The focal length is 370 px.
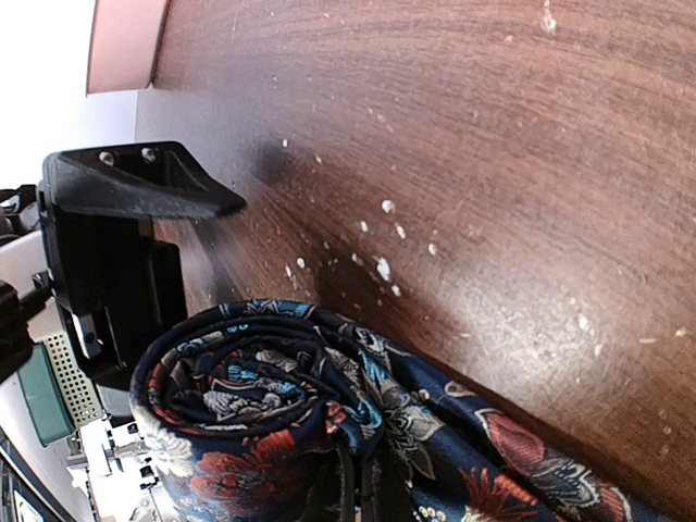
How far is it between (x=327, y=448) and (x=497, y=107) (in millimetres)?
79

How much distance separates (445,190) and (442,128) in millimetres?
13

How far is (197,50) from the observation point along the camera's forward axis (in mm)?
206

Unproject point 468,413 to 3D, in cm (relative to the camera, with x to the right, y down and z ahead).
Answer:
(2.3, 3.1, 6.7)

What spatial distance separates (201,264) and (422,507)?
0.655ft

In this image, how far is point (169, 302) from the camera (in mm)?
174

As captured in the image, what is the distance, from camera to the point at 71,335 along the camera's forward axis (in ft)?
0.467

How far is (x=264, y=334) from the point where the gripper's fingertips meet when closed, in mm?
44

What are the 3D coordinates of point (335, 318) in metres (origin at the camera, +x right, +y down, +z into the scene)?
(-0.005, 0.016, 0.099)

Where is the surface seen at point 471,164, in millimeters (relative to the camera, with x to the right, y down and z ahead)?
(23, -18, 68)

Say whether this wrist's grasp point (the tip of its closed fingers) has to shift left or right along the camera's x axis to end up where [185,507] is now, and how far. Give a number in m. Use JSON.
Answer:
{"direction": "left", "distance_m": 0.046}

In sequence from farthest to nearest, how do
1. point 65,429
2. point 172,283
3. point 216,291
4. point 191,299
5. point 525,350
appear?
point 65,429 > point 191,299 > point 216,291 > point 172,283 > point 525,350

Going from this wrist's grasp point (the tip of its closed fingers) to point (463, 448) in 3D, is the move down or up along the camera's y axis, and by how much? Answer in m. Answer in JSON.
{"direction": "up", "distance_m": 0.018}

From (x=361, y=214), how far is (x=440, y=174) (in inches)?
1.07

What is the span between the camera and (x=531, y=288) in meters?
0.061

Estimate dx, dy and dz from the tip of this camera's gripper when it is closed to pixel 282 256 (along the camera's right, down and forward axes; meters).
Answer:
(-0.027, -0.056, 0.040)

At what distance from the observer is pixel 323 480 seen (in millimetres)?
71

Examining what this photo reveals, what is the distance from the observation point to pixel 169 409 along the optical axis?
0.247 ft

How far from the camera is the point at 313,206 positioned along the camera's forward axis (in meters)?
0.112

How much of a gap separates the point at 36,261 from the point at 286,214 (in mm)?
153

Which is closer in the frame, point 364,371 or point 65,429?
point 364,371

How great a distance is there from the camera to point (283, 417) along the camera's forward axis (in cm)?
7.6

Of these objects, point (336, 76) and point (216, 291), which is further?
point (216, 291)

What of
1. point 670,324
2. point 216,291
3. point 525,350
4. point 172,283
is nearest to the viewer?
point 670,324

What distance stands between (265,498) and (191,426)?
0.079 ft

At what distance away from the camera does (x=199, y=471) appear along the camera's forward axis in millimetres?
66

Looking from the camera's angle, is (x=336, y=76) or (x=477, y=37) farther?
(x=336, y=76)
